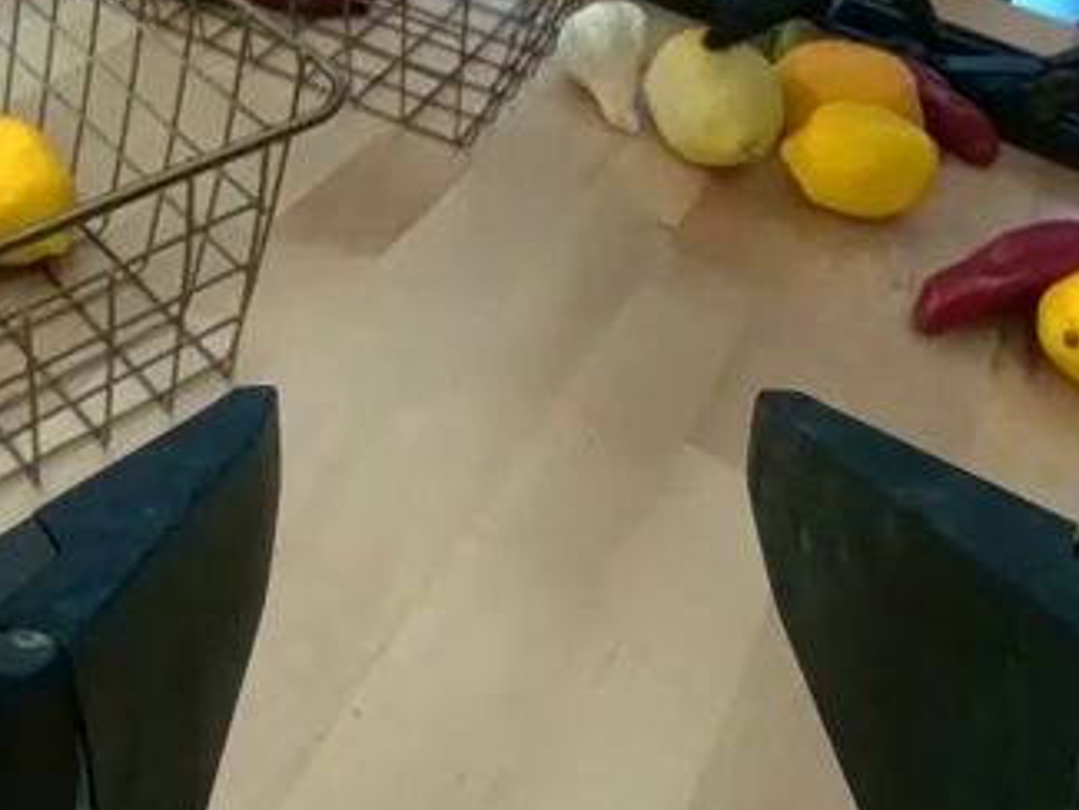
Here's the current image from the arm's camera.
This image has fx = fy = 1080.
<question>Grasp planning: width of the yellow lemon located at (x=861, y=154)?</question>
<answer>Roughly 6.2 centimeters</answer>
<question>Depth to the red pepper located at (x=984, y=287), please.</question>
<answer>Roughly 44.2 centimeters</answer>
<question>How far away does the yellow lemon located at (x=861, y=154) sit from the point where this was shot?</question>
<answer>Roughly 47.9 centimeters</answer>
